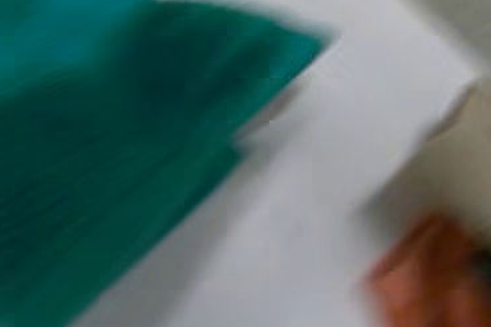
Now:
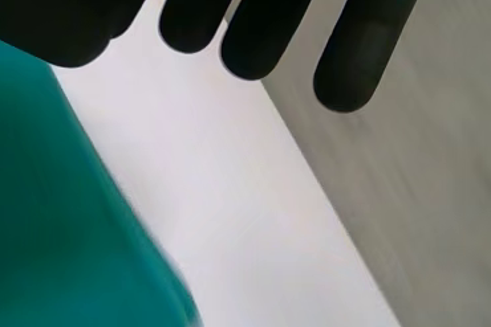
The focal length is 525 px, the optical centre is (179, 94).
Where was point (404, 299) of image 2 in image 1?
[457, 25]
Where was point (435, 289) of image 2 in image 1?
[489, 1]
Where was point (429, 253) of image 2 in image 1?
out of view
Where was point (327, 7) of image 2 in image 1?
out of view
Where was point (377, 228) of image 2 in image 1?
out of view
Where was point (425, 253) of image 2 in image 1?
out of view
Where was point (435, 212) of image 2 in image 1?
out of view
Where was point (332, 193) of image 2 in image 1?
out of view
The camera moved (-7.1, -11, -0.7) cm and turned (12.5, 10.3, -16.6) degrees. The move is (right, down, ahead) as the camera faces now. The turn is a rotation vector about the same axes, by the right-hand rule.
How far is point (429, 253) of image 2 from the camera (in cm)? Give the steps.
In image 1: out of view, so can't triangulate
Estimated depth ~ 56.4 cm
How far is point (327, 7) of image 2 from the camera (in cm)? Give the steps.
In image 1: out of view, so can't triangulate
Estimated depth ~ 61.0 cm
